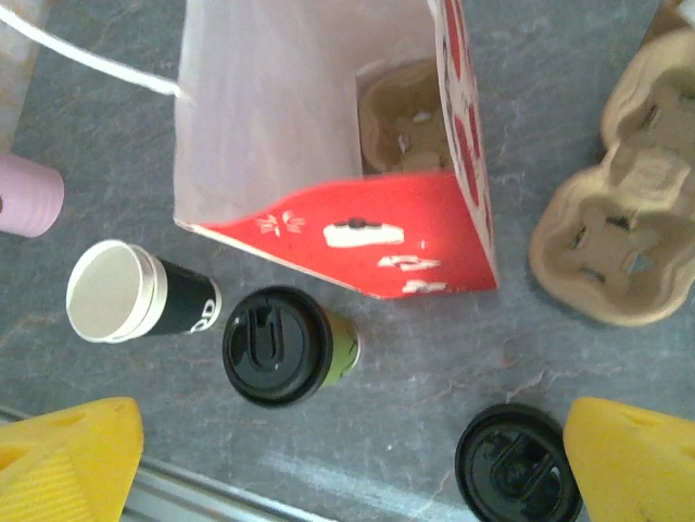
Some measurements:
Measured along the approach axis, the fingertips are short of the brown pulp cup carrier at pixel (611, 250) by twenty-four centimetres.
Lining my fingers up with the brown pulp cup carrier at pixel (611, 250) takes a sideways move of twenty-one centimetres to the right.
